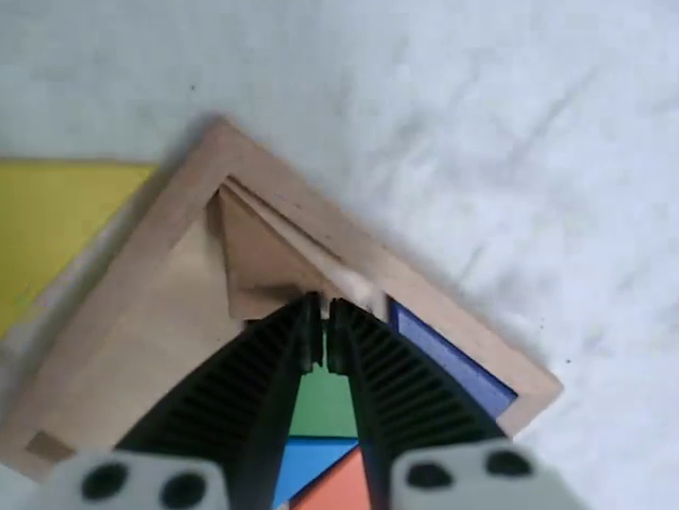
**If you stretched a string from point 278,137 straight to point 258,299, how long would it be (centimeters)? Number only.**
4.4

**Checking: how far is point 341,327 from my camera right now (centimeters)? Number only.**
11.7

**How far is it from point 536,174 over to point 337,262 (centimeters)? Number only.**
5.6

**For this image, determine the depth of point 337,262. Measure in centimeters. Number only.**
13.0

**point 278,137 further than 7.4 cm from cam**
yes

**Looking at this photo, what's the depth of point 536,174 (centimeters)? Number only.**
12.4

